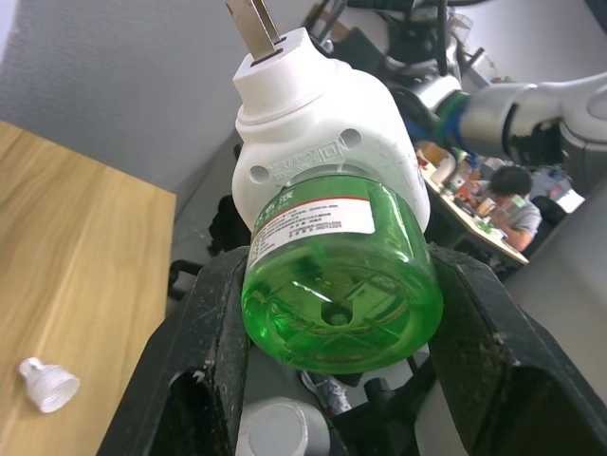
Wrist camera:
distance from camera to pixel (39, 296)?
Approximately 32.7 cm.
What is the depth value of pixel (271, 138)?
Approximately 9.5 cm.
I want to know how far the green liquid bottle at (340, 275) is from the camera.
Approximately 7.1 cm.
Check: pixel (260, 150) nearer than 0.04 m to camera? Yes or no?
No.
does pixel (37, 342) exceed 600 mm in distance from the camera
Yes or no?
No.
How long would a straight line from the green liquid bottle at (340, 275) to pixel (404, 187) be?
Approximately 3.8 cm.
